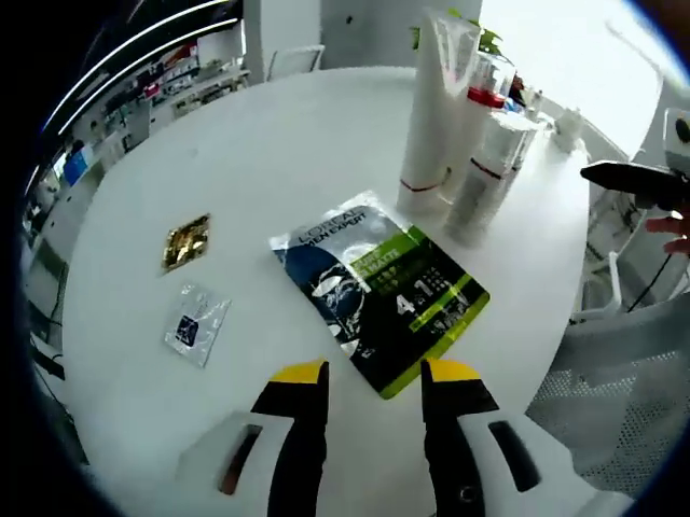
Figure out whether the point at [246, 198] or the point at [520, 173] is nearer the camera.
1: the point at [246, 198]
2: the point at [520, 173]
1: the point at [246, 198]
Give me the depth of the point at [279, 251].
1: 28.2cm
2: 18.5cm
2: 18.5cm
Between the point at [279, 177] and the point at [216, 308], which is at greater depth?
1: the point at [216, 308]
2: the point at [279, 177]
2: the point at [279, 177]
